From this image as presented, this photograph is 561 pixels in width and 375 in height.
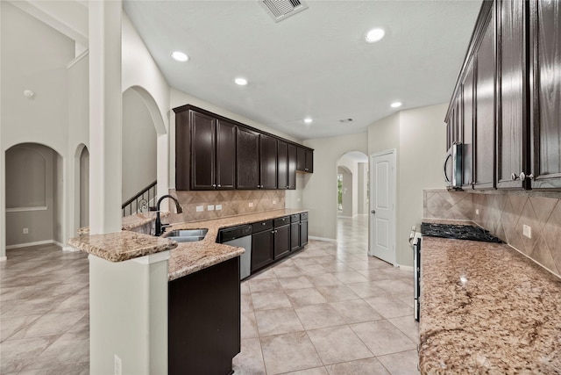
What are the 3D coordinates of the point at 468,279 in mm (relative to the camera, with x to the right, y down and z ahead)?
(985, 482, 1214)

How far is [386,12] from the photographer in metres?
1.81

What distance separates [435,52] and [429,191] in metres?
2.23

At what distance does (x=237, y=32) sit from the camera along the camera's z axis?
2.08 m

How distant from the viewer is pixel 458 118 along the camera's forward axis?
2.17 metres

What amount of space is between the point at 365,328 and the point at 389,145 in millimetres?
3178

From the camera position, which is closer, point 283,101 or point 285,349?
point 285,349

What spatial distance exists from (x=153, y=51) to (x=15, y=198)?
5.53m

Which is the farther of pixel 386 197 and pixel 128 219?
pixel 386 197

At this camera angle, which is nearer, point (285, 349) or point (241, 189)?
point (285, 349)

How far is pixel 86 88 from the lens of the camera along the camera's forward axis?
188 inches

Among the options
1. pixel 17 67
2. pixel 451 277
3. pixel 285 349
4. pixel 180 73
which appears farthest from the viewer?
pixel 17 67

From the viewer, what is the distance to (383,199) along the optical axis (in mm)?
4516

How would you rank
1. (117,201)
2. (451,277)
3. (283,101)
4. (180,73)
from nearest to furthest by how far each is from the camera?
1. (451,277)
2. (117,201)
3. (180,73)
4. (283,101)

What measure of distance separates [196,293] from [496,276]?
168 centimetres

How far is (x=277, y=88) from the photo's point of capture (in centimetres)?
321

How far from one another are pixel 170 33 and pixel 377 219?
442cm

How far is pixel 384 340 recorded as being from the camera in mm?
2143

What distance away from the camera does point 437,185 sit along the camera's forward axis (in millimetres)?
3768

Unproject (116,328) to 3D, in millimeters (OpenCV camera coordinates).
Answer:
(-900, 772, 1269)

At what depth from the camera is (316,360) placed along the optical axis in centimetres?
189

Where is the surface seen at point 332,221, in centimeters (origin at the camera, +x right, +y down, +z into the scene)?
(135, 89, 602)

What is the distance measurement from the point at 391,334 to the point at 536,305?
1.62 meters
